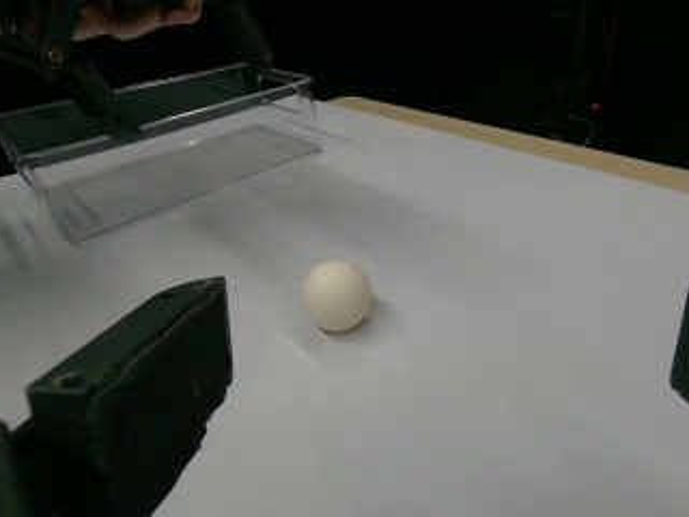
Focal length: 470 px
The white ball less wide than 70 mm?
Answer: yes
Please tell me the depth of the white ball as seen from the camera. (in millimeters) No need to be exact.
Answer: 248
